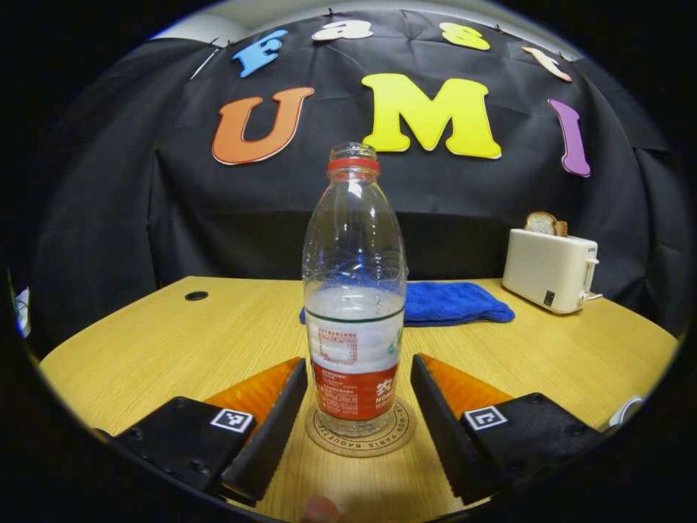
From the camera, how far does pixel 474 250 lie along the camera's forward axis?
1.622 ft

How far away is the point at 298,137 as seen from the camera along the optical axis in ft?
1.608

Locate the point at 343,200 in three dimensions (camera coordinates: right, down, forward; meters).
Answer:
(-0.003, -0.034, 0.110)

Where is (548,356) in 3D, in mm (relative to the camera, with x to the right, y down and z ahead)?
(248, 134, 184)

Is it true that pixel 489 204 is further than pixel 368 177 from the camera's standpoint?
Yes

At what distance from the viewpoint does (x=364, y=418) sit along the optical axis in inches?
4.59

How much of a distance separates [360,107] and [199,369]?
2.172 ft

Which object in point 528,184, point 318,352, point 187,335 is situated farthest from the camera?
point 528,184

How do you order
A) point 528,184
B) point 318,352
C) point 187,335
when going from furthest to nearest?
point 528,184, point 187,335, point 318,352

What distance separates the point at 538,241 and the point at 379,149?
40.3cm

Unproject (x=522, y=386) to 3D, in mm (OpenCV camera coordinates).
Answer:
(175, 144, 153)

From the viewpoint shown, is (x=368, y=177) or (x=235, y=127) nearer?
(x=368, y=177)

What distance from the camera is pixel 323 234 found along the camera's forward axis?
109 millimetres

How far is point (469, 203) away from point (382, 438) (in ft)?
1.712

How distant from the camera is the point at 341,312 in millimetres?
103

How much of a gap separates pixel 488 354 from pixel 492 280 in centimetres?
34.1

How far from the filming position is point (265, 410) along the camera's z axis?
0.261 feet

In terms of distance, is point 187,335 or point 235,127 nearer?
point 187,335

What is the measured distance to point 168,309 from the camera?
1.120ft

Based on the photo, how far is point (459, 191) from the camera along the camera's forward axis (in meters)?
0.465

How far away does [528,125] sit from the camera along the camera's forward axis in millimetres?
384

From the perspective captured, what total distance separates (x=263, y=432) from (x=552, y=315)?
45.5 cm

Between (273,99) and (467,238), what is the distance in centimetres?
67.9
